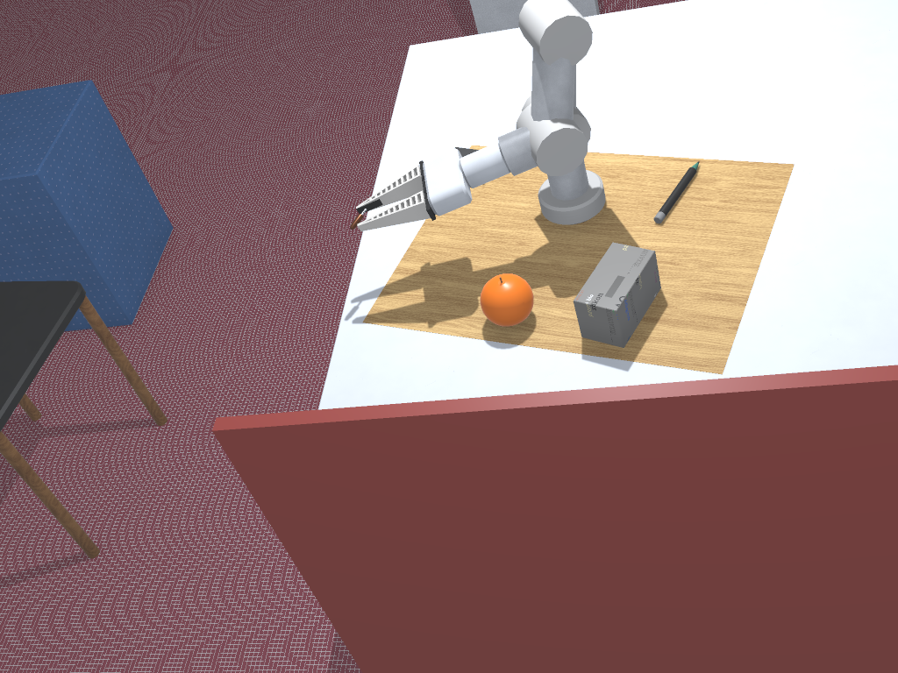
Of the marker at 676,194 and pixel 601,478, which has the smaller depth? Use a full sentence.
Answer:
Of pixel 601,478 and the marker at 676,194, the one nearer the lens is pixel 601,478.
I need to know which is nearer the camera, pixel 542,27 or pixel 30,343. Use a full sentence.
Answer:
Measured from the camera, the closer of pixel 542,27 and pixel 30,343 is pixel 542,27.
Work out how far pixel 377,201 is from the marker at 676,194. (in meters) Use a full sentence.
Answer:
The real-world distance between pixel 377,201 and the marker at 676,194 is approximately 0.5 metres.
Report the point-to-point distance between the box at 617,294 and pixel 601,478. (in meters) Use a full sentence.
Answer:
Measured point to point, the box at 617,294 and pixel 601,478 are 0.3 metres apart.
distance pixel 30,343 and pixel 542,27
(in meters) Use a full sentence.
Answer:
The distance separating pixel 30,343 and pixel 542,27 is roughly 1.4 metres.
